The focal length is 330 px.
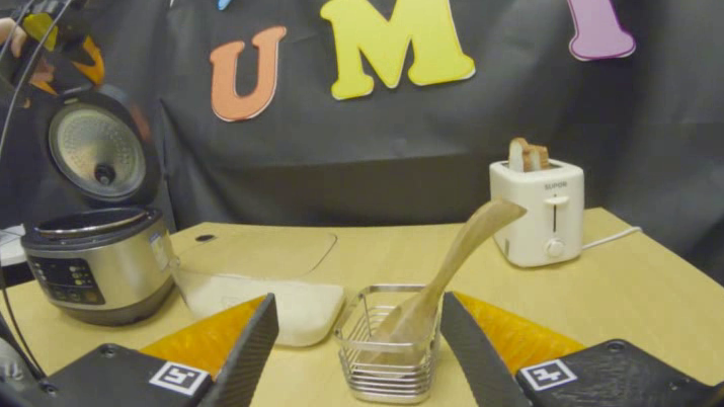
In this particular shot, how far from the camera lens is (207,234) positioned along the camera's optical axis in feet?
2.835

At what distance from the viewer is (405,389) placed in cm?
24.1

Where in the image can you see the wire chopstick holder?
(385, 365)

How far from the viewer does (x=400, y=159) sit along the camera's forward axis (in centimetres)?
73.0

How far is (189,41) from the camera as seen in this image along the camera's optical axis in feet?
3.196

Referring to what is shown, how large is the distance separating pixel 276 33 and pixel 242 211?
0.616 meters

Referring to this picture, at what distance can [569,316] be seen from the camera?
32.9 centimetres

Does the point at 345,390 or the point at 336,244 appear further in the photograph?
the point at 336,244

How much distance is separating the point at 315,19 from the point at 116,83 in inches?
33.02

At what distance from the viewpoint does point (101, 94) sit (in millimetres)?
375

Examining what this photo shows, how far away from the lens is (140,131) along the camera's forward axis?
437mm

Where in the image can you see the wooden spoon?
(454,259)

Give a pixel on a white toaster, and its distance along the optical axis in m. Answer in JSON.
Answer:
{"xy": [544, 214], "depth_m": 0.444}

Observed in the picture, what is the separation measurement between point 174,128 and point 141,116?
2.315ft

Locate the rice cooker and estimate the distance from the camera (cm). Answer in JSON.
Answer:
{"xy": [99, 268], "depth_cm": 33.6}

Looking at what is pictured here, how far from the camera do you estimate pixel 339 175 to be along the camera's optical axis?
0.808 m

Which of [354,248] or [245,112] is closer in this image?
[354,248]

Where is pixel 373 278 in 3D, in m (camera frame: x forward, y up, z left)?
(0.532, -0.140, -0.019)

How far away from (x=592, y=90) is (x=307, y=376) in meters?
0.717

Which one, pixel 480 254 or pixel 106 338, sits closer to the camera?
pixel 106 338

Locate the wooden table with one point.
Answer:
(650, 300)

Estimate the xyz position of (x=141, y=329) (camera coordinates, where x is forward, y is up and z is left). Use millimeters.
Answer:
(369, -218, 316)
